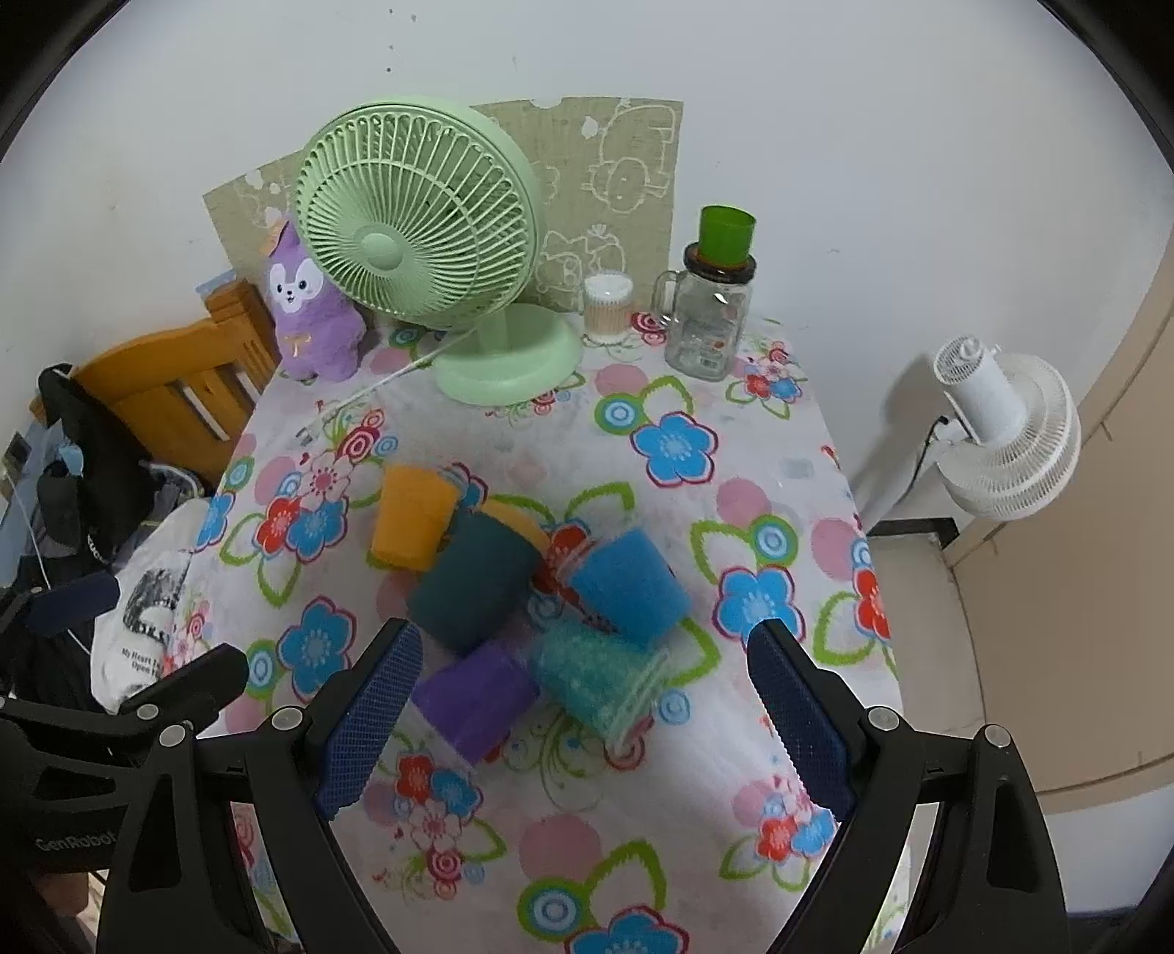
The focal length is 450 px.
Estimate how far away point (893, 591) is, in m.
1.104
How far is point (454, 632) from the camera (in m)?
0.296
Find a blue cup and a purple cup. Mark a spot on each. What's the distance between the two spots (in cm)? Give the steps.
Blue cup: pixel (630, 583), depth: about 29.9 cm
Purple cup: pixel (478, 696), depth: about 25.8 cm
Difference in the image plane: about 11.8 cm
Depth difference = 29.9 - 25.8 = 4.1 cm
Total distance = sqrt(difference in the image plane^2 + depth difference^2) = sqrt(11.8^2 + 4.1^2) = 12.5 cm
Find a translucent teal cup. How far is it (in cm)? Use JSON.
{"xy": [599, 678], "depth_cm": 25.9}
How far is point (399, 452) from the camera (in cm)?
44.1
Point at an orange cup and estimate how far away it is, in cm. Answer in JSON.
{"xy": [412, 517], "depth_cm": 33.9}
